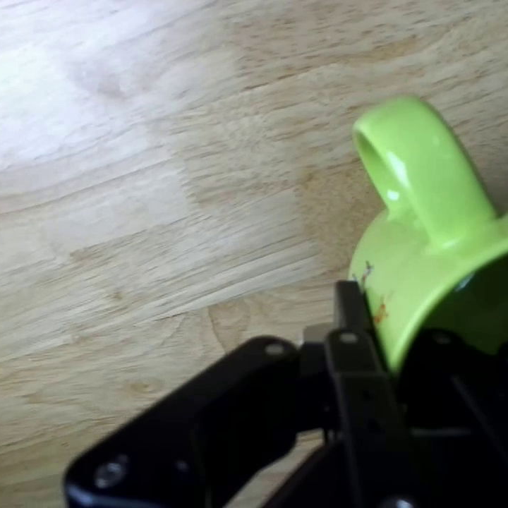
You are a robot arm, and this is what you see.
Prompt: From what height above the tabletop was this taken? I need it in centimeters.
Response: 26.1 cm

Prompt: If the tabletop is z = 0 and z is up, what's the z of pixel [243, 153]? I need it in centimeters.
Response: 0.0 cm

